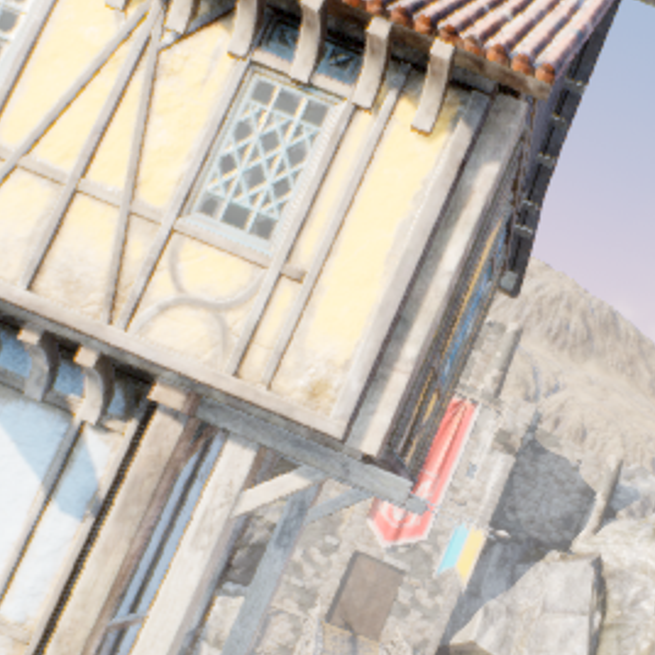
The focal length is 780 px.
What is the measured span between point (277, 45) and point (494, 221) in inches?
85.0

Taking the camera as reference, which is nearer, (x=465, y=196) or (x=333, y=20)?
(x=465, y=196)

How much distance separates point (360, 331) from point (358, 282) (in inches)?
14.8

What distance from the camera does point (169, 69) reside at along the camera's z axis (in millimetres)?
6788

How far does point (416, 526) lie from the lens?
39.6m

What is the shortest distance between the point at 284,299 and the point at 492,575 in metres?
38.6

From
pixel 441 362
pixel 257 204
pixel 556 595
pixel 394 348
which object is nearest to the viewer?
pixel 394 348

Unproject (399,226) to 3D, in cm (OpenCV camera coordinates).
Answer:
(59, -73, 615)

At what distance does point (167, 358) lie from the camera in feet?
20.1

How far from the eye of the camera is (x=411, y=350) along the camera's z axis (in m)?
5.96

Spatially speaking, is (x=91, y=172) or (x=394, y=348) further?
(x=91, y=172)

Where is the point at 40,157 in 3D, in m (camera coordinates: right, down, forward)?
(-2.08, -1.19, 6.76)

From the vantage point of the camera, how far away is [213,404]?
6448 mm

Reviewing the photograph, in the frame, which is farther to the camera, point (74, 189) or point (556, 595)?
point (556, 595)

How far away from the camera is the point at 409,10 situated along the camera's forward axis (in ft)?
20.0

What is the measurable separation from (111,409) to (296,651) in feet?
116

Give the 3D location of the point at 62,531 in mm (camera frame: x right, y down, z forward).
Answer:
(-2072, 1681, 6562)

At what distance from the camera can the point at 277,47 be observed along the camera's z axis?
6693 mm

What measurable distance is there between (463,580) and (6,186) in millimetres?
4589

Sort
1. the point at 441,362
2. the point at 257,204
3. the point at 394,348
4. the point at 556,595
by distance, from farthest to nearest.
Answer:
1. the point at 556,595
2. the point at 441,362
3. the point at 257,204
4. the point at 394,348

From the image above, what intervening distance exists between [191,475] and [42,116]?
332 centimetres

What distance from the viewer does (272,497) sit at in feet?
20.4

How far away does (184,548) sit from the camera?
6.17 metres
